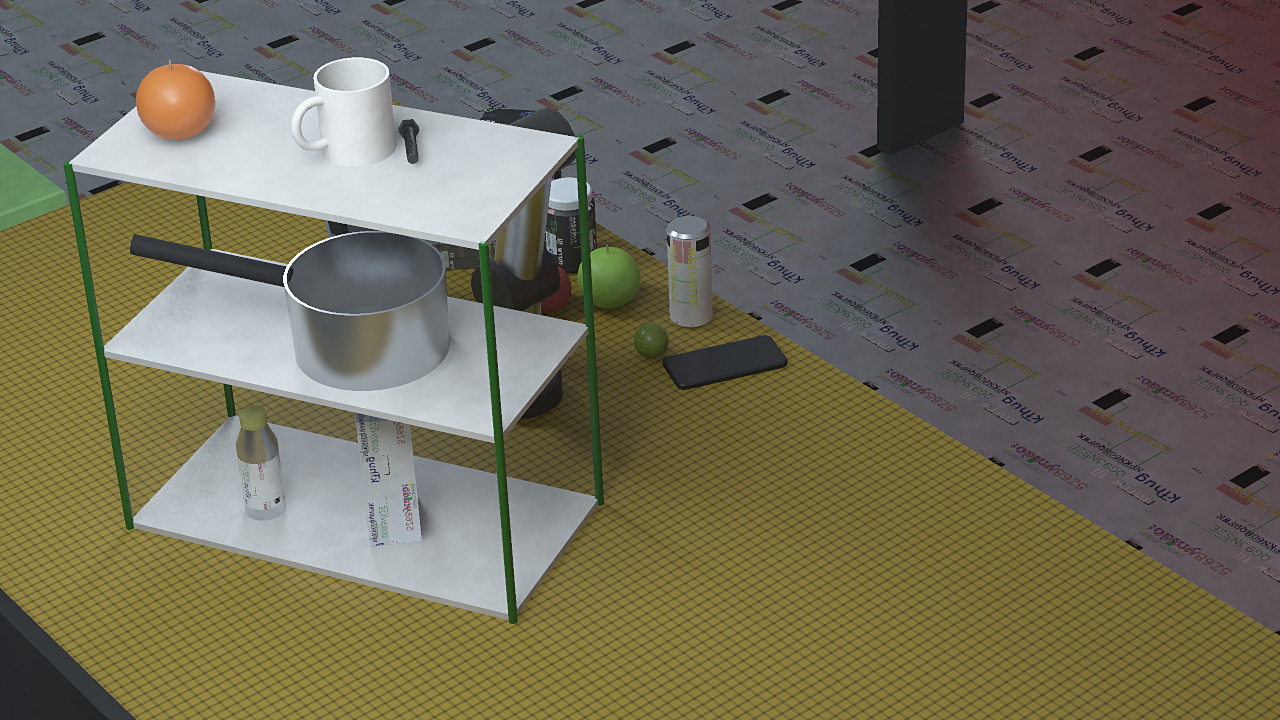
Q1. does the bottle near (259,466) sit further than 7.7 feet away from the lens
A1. Yes

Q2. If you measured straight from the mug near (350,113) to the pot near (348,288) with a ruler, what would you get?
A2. ~0.9 feet

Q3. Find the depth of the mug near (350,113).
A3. ~9.1 feet

